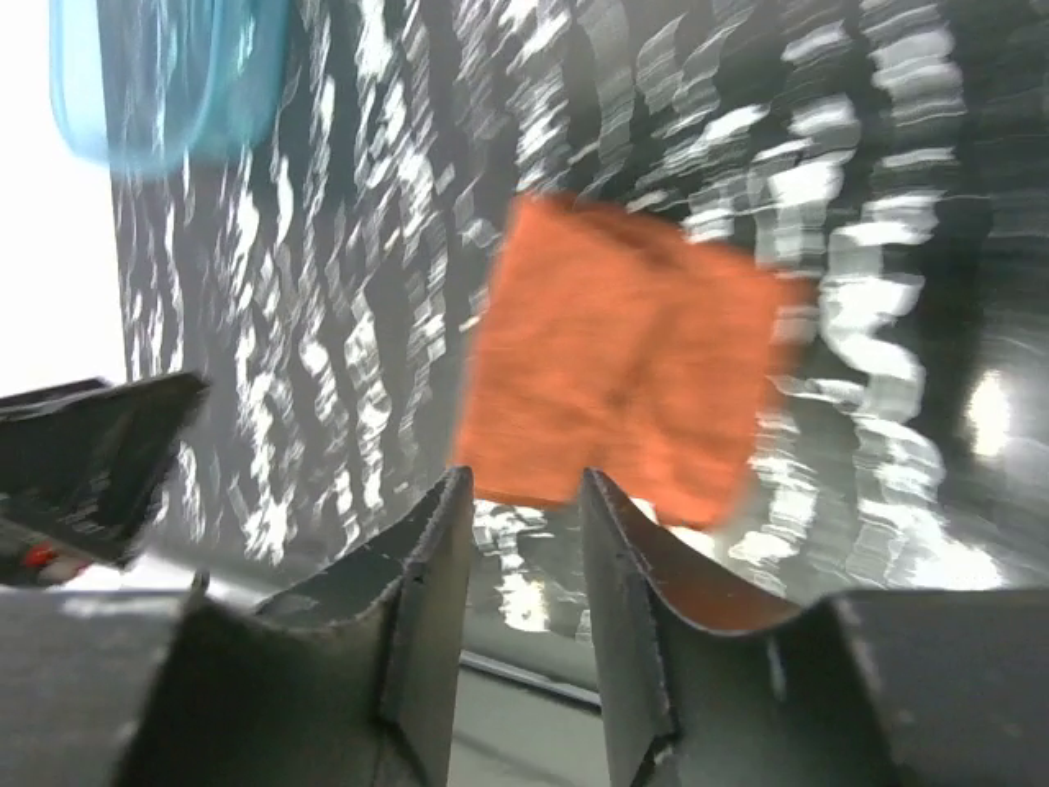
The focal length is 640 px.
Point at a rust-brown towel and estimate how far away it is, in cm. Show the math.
Location: (628, 356)
Edges: (478, 333), (760, 409)
Span in the image = sqrt((760 - 478)^2 + (409 - 333)^2) = 292 px
True span: about 14.1 cm
Distance = focal length * true span / span in the image = 640 * 14.1 / 292 = 30.9 cm
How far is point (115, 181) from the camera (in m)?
0.648
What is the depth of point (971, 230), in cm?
26.0
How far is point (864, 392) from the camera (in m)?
0.288
